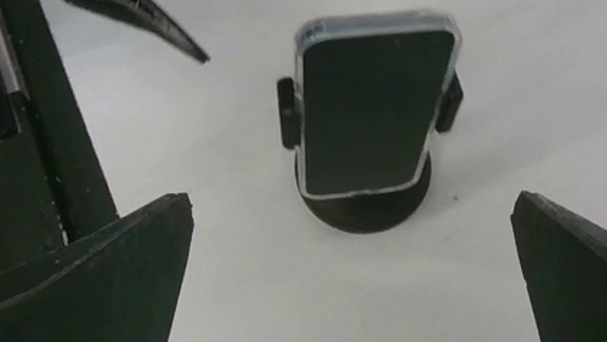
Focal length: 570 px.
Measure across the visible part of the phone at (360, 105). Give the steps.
True span ≈ 7.4 cm
Endpoints: (298, 107), (440, 104)
Apparent span = √((440 − 298)² + (107 − 104)²) = 142 px
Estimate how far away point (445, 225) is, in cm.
45.0
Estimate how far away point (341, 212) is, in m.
0.445
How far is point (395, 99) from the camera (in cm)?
28.4
